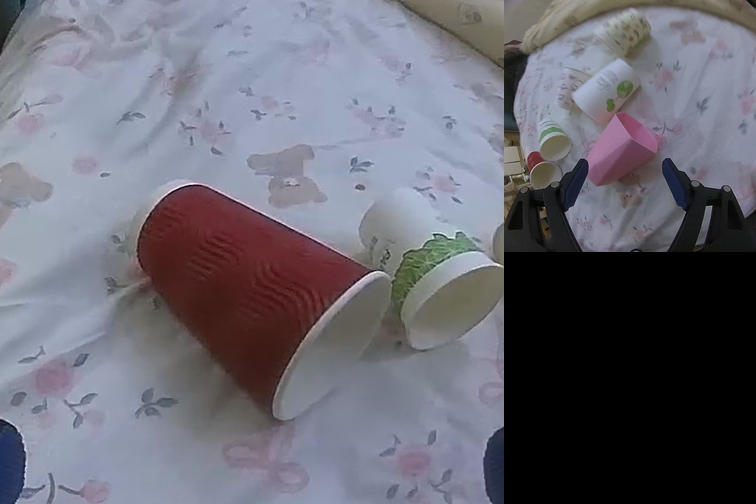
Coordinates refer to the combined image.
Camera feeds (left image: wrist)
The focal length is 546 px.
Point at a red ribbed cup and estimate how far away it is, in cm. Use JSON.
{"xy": [259, 314], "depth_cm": 23.9}
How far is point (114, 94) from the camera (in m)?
0.40
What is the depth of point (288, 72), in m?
0.47
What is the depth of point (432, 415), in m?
0.29
